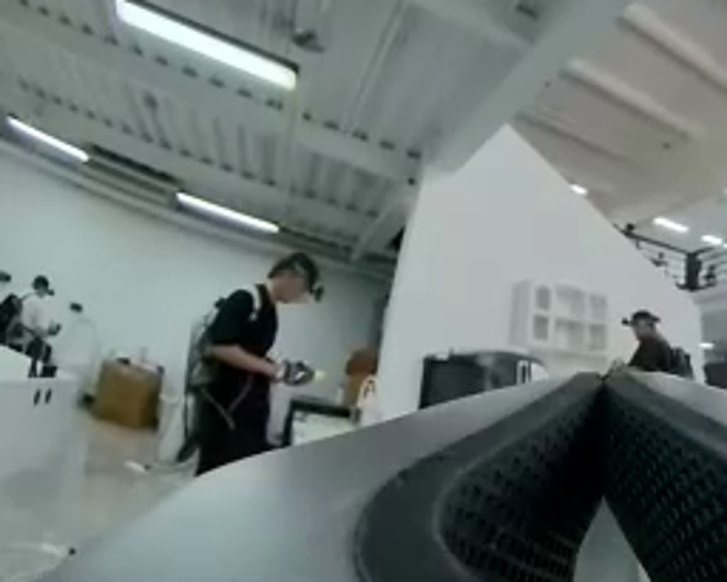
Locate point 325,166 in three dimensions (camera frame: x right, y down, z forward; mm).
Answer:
(-395, -1120, 4152)

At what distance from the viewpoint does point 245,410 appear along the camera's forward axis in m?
2.25

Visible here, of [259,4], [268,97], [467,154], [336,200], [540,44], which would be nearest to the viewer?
[540,44]

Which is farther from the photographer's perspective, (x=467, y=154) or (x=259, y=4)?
(x=467, y=154)

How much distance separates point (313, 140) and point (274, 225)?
6.676 ft

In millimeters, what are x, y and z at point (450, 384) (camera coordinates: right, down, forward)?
(479, 565, 2656)

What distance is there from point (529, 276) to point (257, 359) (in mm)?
2629

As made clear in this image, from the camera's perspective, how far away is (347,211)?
4.84 meters

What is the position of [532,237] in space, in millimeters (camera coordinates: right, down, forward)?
(1586, -484, 4004)

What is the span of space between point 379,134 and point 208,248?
2923 mm

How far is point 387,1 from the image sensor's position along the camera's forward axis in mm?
2012

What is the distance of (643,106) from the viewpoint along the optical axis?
5754 millimetres

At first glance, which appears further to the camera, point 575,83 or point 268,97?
point 575,83

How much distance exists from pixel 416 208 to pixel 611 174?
6746 mm

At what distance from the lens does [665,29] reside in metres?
4.25

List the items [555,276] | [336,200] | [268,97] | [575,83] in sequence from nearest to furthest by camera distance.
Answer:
[268,97] → [555,276] → [336,200] → [575,83]

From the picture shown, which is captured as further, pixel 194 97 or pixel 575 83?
pixel 575 83

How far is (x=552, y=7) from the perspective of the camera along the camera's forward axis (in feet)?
5.14

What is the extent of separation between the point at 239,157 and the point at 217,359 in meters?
2.78

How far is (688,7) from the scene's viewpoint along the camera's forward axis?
3778 mm

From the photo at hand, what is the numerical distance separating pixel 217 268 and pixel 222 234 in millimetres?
394

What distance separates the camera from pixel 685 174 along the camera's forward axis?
6.20 meters

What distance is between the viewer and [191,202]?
5.18m
